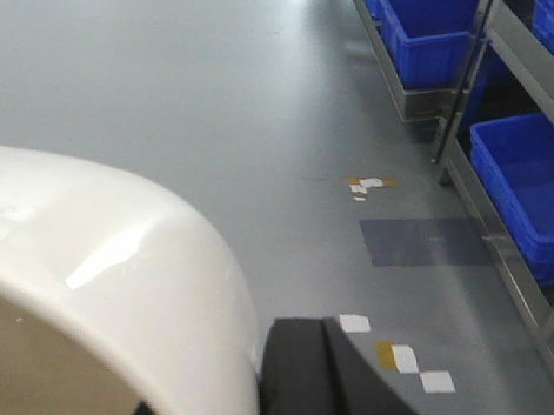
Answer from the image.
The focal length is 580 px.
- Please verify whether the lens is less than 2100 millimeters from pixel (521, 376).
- yes
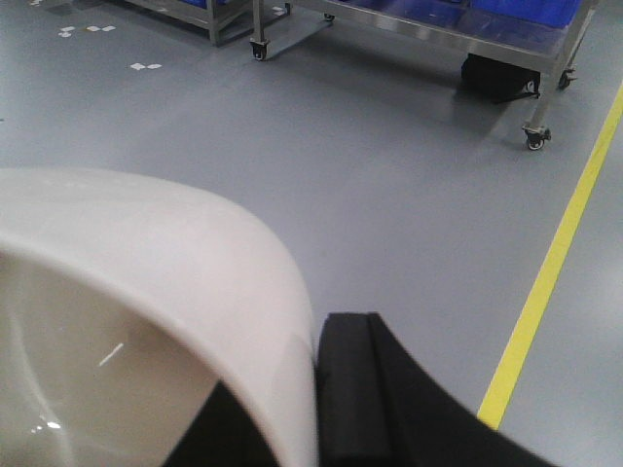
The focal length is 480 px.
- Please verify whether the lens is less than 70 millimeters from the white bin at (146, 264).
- no
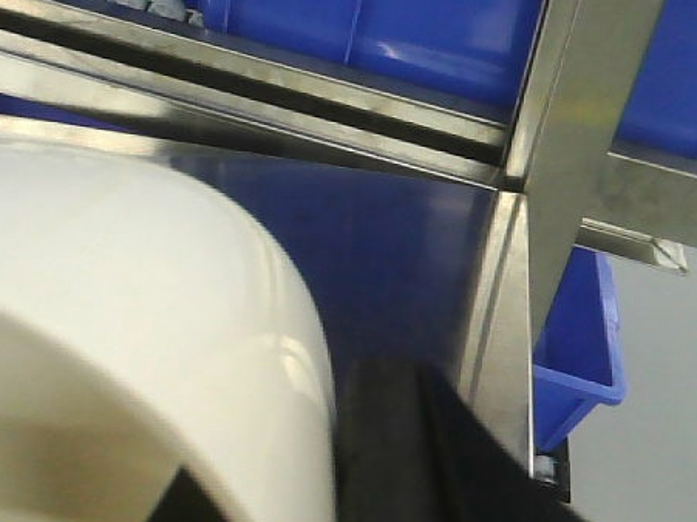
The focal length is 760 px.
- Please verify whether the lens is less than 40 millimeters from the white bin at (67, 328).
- no
